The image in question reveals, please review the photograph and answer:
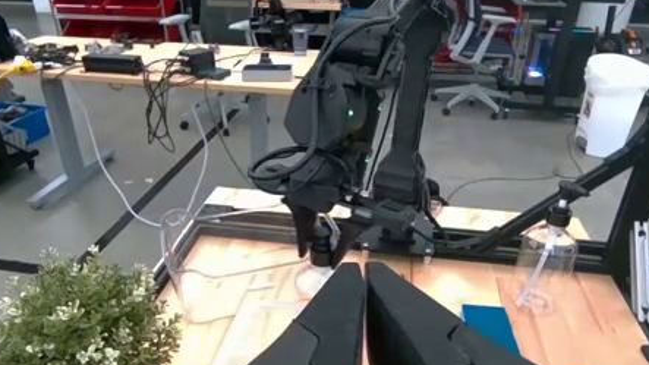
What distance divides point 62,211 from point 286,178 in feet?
8.17

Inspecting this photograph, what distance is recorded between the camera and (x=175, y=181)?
290.8 centimetres

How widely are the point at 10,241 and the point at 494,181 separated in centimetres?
268.8

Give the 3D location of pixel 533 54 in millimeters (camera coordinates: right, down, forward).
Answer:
(1651, -1002, 3779)

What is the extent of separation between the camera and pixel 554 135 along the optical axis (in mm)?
3567

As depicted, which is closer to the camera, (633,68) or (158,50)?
(158,50)

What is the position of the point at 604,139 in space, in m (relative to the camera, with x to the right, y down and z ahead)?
(1.859, -0.281, 3.156)

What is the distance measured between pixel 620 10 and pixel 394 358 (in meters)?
4.39

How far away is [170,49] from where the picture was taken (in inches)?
93.95

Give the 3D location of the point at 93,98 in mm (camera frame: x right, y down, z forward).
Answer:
(-2024, -728, 4154)

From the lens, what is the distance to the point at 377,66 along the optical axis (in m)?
0.50

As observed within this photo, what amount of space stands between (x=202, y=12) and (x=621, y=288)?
3.48m

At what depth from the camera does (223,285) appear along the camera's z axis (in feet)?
2.47

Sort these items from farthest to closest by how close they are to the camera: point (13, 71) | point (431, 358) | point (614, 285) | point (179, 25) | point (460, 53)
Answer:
point (460, 53), point (179, 25), point (13, 71), point (614, 285), point (431, 358)

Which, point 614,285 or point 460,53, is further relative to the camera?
point 460,53

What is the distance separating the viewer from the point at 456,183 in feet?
9.42

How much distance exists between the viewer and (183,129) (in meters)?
3.60

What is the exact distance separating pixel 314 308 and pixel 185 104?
12.582 ft

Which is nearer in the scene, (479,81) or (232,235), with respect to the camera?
(232,235)

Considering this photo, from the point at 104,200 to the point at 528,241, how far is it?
2.52 metres

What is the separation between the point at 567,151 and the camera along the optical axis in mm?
3300

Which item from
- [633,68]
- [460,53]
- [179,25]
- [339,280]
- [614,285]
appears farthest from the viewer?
[460,53]

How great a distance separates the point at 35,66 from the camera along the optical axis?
219.2cm
